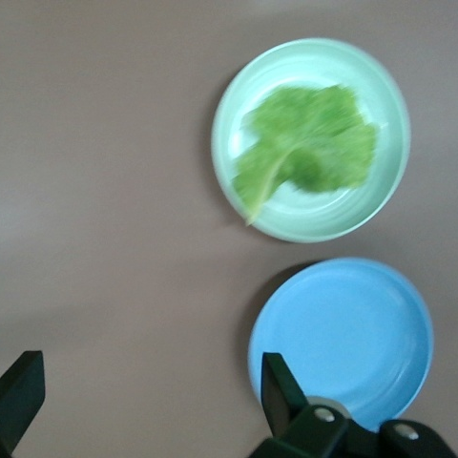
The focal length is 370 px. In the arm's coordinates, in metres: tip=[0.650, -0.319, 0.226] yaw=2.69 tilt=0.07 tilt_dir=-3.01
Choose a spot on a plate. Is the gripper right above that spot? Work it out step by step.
Plate: pixel (347, 322)
Going straight down, the gripper lands at: (153, 281)
Gap right in the image ≈ 0.212 m
Gap up in the image ≈ -0.050 m
Image right, in the arm's axes = (cos(yaw), sin(yaw)) = (cos(2.69), sin(2.69)) = (-0.900, 0.436)
Image up, in the arm's axes = (-sin(yaw), cos(yaw)) = (-0.436, -0.900)
Move = gap right * image right + gap up * image up = 0.212 * (-0.900, 0.436) + (-0.050) * (-0.436, -0.900) = (-0.169, 0.137) m
New position = tip + move = (0.650, -0.319) + (-0.169, 0.137) = (0.481, -0.182) m
Distance to move = sqrt((-0.169)^2 + 0.137^2) = 0.218 m
Lined up (within 0.02 m)? 0.218 >= 0.02, so no
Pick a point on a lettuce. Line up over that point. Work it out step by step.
Lettuce: pixel (316, 143)
Going straight down, the gripper lands at: (153, 281)
Gap right in the image ≈ 0.169 m
Gap up in the image ≈ 0.141 m
Image right, in the arm's axes = (cos(yaw), sin(yaw)) = (cos(2.69), sin(2.69)) = (-0.900, 0.436)
Image up, in the arm's axes = (-sin(yaw), cos(yaw)) = (-0.436, -0.900)
Move = gap right * image right + gap up * image up = 0.169 * (-0.900, 0.436) + 0.141 * (-0.436, -0.900) = (-0.214, -0.053) m
New position = tip + move = (0.650, -0.319) + (-0.214, -0.053) = (0.436, -0.372) m
Distance to move = sqrt((-0.214)^2 + (-0.053)^2) = 0.220 m
Lined up to begin with (within 0.02 m)? 0.220 >= 0.02, so no
